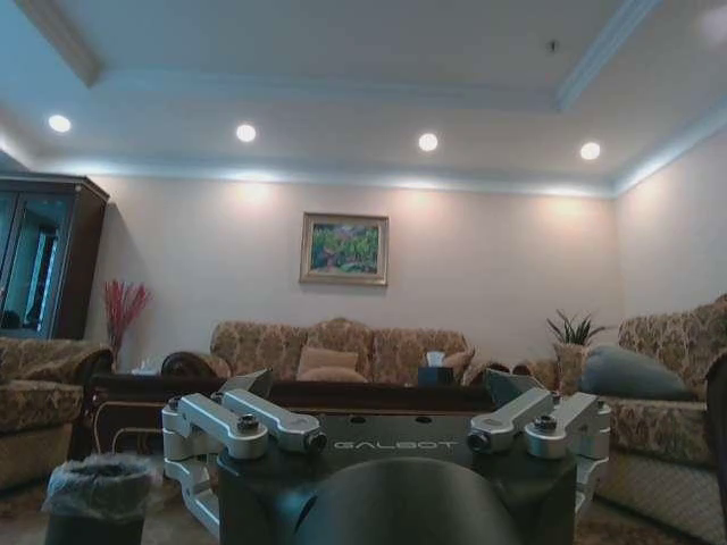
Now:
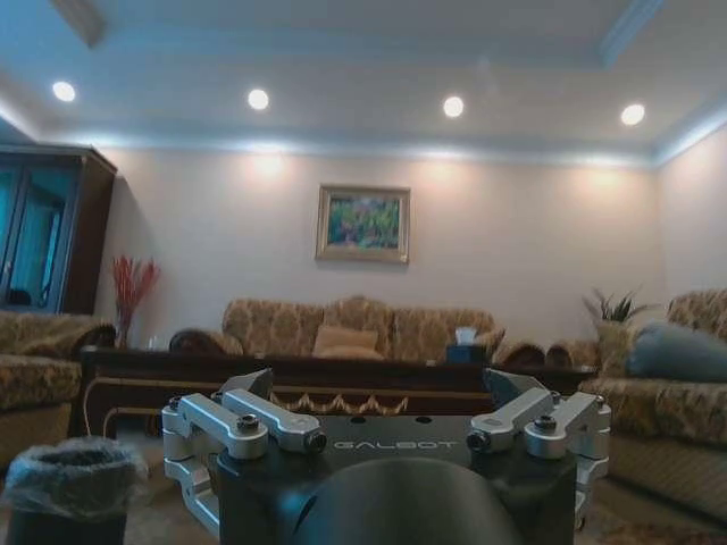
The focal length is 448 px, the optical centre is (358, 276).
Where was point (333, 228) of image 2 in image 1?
[316, 254]
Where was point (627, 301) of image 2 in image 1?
[587, 322]
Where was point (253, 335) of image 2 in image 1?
[240, 356]
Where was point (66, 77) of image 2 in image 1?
[62, 111]
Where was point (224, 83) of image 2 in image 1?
[214, 119]
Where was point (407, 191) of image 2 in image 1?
[385, 218]
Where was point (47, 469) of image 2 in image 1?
[83, 479]
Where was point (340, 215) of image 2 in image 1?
[322, 241]
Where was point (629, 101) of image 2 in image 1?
[586, 140]
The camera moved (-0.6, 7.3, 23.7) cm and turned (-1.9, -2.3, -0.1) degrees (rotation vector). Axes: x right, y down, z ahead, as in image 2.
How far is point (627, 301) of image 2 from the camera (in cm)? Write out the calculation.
Same point in image 1: (587, 322)
Lens distortion: small
Without the rotation = (587, 322) rotated by (1.9, 2.3, 0.1) degrees = (609, 308)
Shift in x = 609 - 627 = -18 px
Pixels from centre = 609 - 358 = 251 px
Depth = (focal length · move right - pixels from centre · move ahead) / shift = (448 · (-0.6) - 251 · 23.7) / (-18) = (-268.8 - 5948.7) / (-18) = -6217.5 / (-18) = 345.4 cm
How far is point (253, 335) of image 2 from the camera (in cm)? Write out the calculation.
Same point in image 1: (240, 356)
Lens distortion: small
Without the rotation = (240, 356) rotated by (1.9, 2.3, 0.1) degrees = (259, 340)
Shift in x = 259 - 253 = 6 px, too small to triangulate
Depth ≈ 340.9 cm
